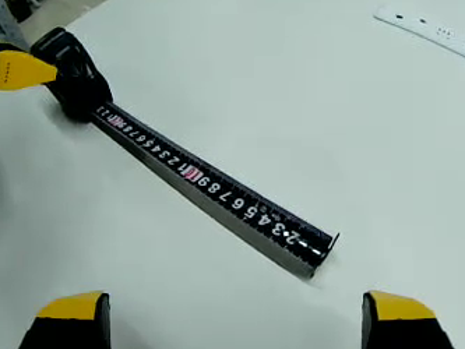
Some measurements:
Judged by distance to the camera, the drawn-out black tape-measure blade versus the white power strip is closer.
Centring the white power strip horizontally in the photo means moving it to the left.
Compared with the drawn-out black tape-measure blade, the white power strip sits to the right in the photo.
